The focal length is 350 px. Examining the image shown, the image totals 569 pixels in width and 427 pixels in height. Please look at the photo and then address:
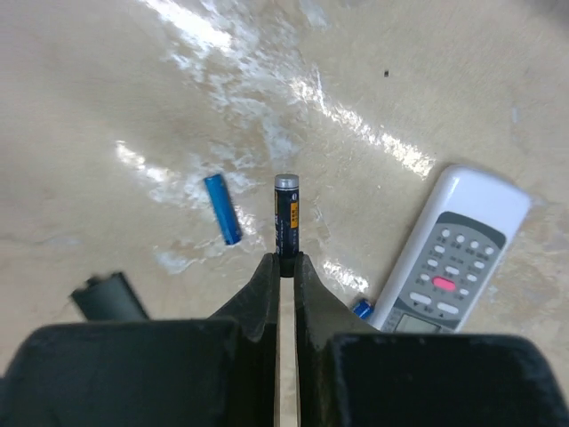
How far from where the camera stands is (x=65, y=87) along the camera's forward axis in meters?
0.20

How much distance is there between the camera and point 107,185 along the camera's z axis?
0.21 metres

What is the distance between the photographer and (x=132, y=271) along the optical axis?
0.740 ft

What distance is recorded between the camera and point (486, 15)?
188mm

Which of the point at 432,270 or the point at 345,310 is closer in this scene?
the point at 345,310

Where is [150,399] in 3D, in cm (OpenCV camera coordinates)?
(-1.2, 1.6, 3.0)

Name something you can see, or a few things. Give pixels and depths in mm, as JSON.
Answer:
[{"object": "white-grey button remote", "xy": [453, 253], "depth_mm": 205}]

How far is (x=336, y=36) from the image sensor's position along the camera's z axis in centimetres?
19.1

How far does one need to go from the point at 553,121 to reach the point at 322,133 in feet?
0.45

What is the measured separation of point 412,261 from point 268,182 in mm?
98

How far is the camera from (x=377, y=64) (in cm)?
19.4

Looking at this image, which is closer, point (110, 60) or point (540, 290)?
point (110, 60)

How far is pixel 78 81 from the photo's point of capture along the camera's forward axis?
0.20 metres

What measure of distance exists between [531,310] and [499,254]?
2.49 inches

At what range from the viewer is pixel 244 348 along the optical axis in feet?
0.14

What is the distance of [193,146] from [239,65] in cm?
5.3

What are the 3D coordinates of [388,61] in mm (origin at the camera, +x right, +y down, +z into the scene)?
(54, -88, 194)
